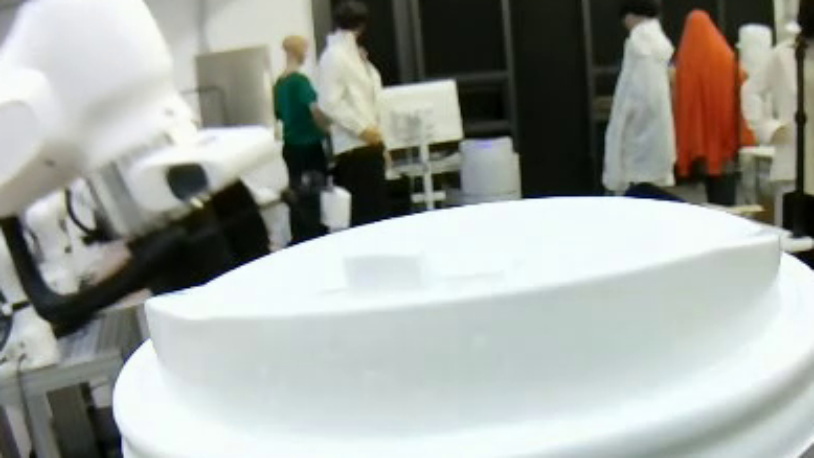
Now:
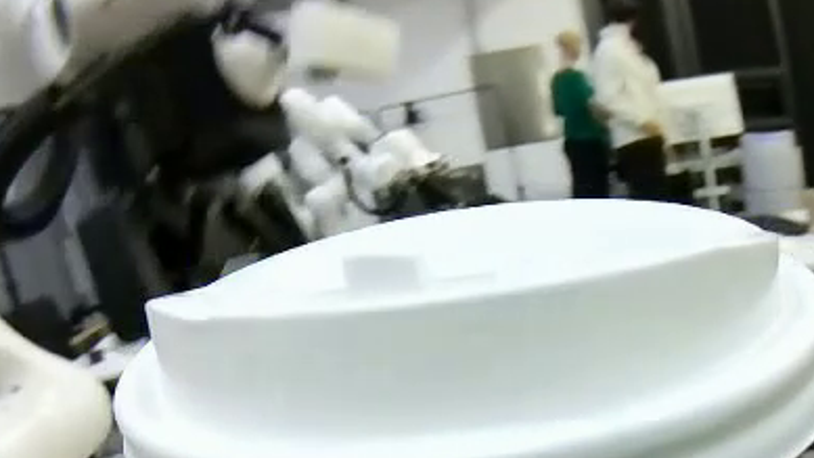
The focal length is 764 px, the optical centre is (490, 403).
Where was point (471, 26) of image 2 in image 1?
[201, 26]
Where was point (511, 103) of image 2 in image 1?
[233, 106]
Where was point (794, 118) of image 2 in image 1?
[514, 124]
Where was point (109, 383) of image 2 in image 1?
out of view
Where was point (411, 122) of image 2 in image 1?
hidden
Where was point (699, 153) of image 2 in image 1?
[418, 159]
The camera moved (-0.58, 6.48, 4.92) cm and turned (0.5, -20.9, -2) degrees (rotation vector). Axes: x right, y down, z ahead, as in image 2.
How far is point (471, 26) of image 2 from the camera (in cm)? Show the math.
In image 1: (201, 26)
Lens distortion: too large to triangulate
Depth by eye ≈ 565.8 cm
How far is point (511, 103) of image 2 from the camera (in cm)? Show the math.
In image 1: (233, 106)
Lens distortion: too large to triangulate
Depth by eye ≈ 586.3 cm
